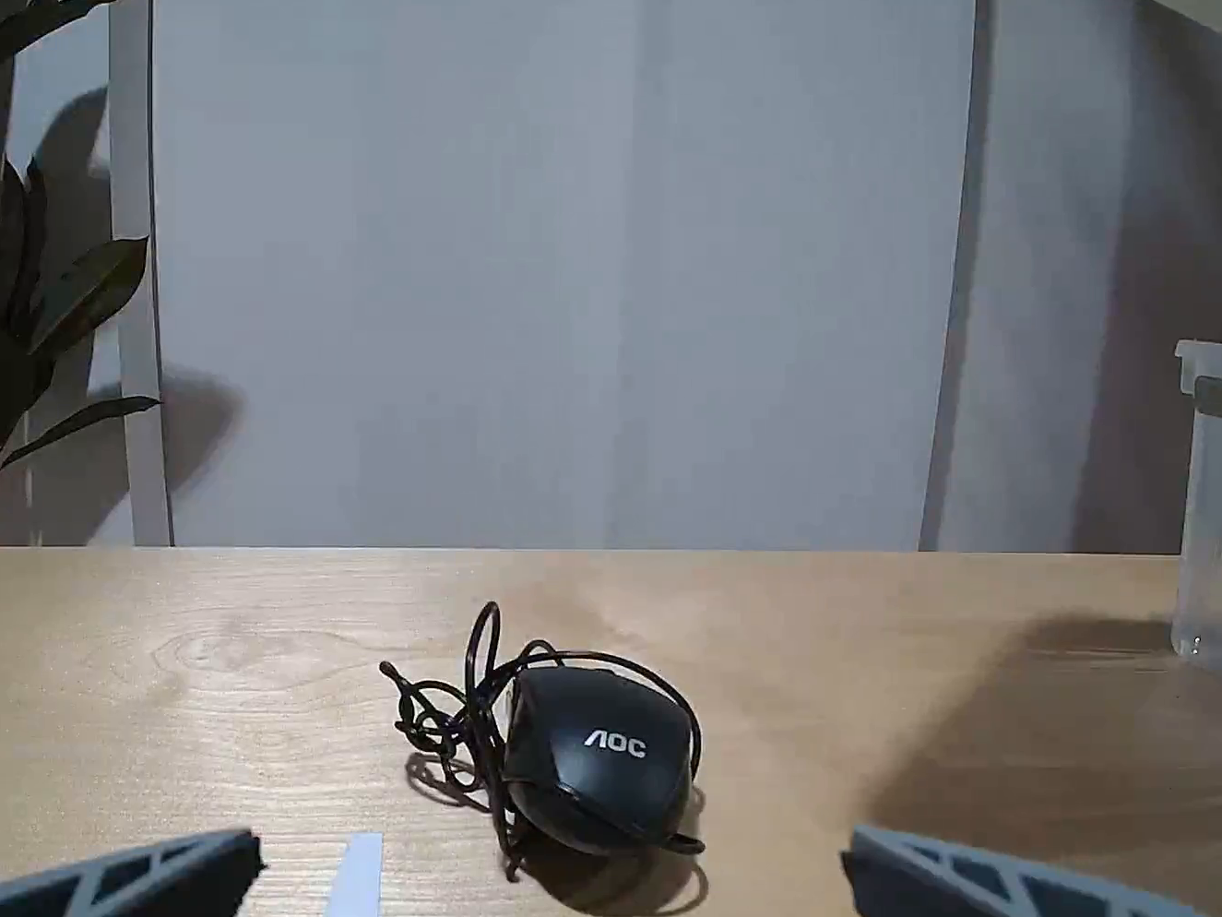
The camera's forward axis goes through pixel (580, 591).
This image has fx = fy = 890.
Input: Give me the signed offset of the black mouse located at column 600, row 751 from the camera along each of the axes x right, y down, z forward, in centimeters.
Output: 0.8, 4.4, 24.2
